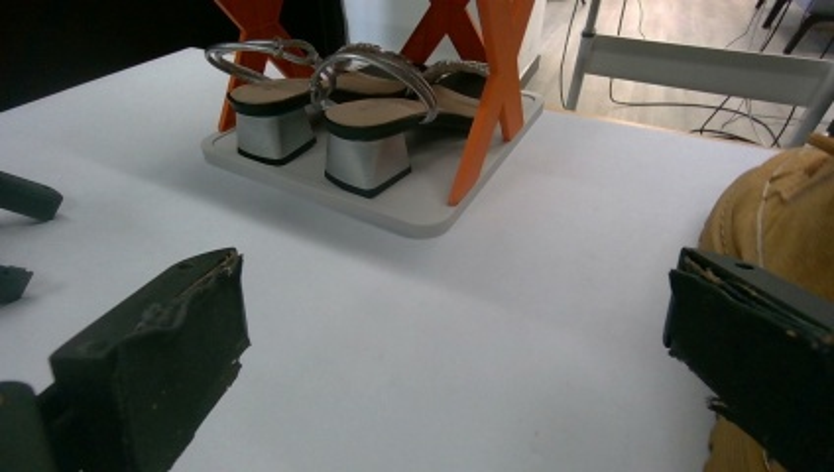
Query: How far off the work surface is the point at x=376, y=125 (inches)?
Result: 2.4 inches
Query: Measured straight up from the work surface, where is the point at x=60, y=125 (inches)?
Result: 0.0 inches
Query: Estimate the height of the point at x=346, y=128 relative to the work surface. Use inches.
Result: 2.4 inches
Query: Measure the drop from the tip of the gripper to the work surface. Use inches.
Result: 4.4 inches
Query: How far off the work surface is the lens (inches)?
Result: 7.6 inches
